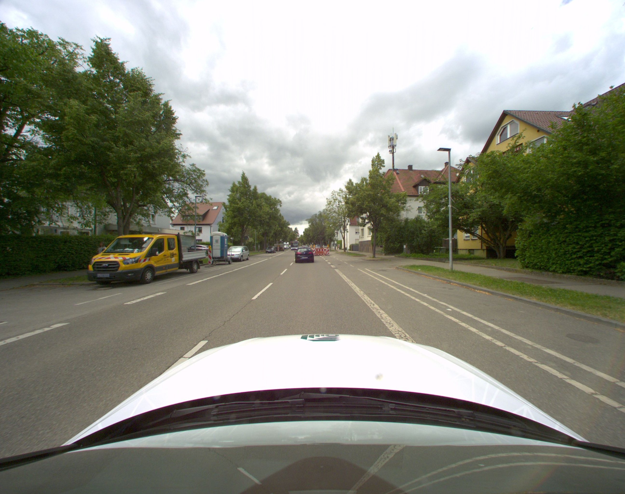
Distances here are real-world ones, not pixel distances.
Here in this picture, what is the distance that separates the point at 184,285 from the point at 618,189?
1520 cm

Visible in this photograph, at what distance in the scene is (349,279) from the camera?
34.3 ft

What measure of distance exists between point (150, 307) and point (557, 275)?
555 inches

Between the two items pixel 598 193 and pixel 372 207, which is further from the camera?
pixel 372 207

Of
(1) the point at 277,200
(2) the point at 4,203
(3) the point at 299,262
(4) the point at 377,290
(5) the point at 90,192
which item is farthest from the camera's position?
(1) the point at 277,200

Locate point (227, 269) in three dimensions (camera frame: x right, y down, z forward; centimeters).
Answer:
(-613, 162, 1602)

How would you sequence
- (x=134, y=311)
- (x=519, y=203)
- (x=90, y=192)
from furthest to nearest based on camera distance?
(x=90, y=192) > (x=519, y=203) > (x=134, y=311)

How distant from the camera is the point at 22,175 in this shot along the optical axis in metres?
9.95

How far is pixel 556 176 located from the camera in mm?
7749

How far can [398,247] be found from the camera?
30.4 meters

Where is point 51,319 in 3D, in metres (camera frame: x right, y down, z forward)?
(-5.86, 1.62, 5.17)

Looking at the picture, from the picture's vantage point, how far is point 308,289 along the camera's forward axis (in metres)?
8.07

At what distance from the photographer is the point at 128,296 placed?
7.57 metres

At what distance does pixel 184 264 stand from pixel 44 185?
7060mm

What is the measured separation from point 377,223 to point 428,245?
552 cm

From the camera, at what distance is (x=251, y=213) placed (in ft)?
111

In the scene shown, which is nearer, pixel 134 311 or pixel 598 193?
pixel 134 311

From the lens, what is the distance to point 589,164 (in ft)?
22.4

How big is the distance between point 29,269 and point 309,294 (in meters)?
15.0

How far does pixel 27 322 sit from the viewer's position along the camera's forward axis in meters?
5.02

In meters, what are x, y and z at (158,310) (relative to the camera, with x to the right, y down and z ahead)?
(-3.89, 1.56, 5.73)

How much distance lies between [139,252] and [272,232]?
51.6m

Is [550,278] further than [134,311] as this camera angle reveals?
Yes
